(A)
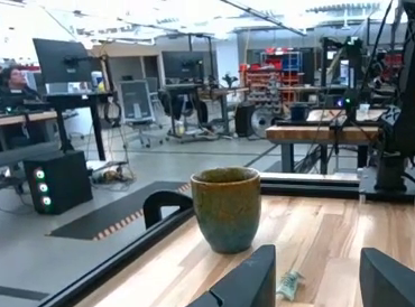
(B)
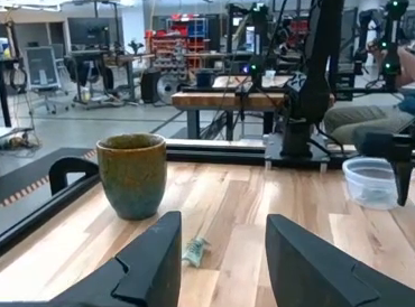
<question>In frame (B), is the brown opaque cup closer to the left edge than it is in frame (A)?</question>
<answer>yes</answer>
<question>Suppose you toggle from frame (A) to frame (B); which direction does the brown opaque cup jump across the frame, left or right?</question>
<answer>left</answer>
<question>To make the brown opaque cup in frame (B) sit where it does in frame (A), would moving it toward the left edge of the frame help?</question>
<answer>no</answer>
